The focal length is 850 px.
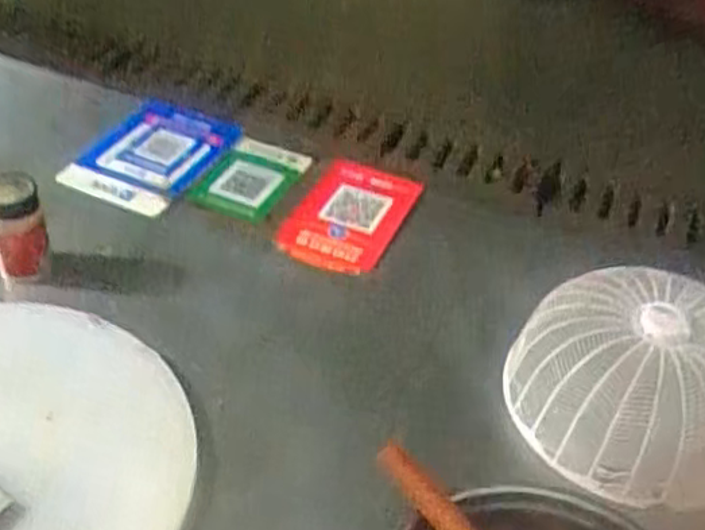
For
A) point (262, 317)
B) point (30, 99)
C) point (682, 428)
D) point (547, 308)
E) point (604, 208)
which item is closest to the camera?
point (682, 428)

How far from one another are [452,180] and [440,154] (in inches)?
10.43

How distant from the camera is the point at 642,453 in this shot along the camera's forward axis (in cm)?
72.5

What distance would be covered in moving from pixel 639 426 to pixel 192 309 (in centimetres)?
47.6

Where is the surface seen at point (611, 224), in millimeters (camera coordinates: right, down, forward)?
(680, -106, 2269)

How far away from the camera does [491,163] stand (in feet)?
7.95

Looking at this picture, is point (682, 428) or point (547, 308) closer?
point (682, 428)

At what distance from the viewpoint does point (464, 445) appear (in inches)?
30.91

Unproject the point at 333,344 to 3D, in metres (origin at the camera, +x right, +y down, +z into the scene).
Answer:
(-0.019, 0.081, 0.872)

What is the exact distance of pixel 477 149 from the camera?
2350mm

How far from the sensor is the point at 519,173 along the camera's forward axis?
2369mm

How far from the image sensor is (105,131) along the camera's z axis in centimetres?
118.5

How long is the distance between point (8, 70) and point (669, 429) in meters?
0.97

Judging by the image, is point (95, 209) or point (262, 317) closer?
point (262, 317)

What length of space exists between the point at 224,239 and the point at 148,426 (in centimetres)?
27.4

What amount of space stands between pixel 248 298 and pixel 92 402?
210mm

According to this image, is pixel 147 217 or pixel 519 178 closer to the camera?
pixel 147 217

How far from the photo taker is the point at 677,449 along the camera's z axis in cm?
71.9

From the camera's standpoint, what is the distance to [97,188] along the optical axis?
106.5 centimetres

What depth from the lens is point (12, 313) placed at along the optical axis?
2.775 feet

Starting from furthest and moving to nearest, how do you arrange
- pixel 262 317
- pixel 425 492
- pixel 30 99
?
pixel 30 99
pixel 262 317
pixel 425 492

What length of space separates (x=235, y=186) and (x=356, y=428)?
0.40 m

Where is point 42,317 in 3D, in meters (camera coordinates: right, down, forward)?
(-0.311, 0.053, 0.848)
